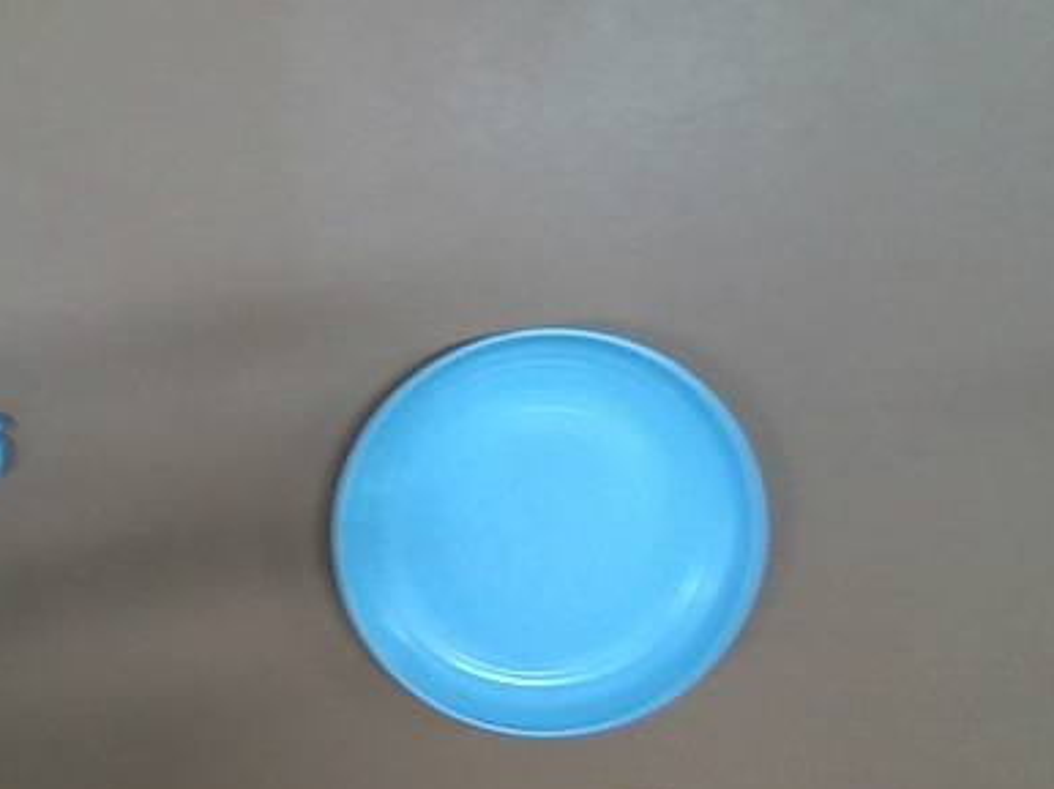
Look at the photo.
Can the hand, opened 3.6 inches, get around the blue plate? Nope.
Please report the distance between the lens and the blue plate. Roughly 20.0 inches.
